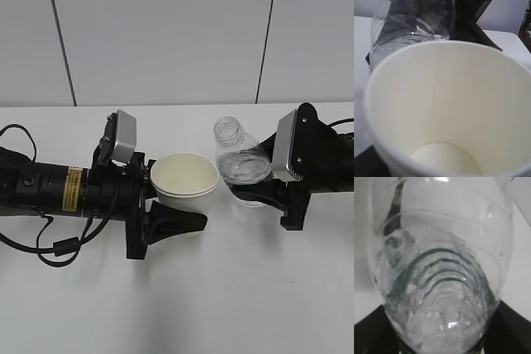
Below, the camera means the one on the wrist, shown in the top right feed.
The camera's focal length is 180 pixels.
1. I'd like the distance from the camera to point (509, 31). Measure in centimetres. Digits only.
66.9
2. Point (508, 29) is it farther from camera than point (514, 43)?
Yep
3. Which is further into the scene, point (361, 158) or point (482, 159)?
point (482, 159)
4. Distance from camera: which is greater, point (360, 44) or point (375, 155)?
point (360, 44)
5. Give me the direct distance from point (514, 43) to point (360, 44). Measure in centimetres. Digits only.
42.9
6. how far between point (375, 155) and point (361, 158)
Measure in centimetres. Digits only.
0.5
